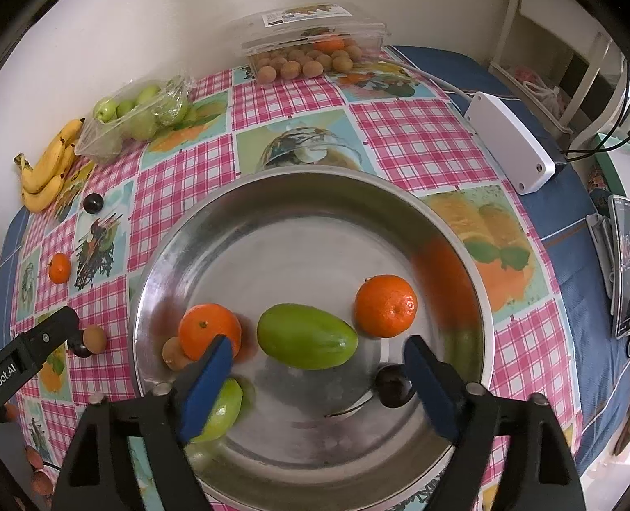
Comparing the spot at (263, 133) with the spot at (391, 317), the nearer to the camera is the spot at (391, 317).
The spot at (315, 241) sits 18.0 centimetres from the camera.
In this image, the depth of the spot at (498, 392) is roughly 12.7 centimetres.
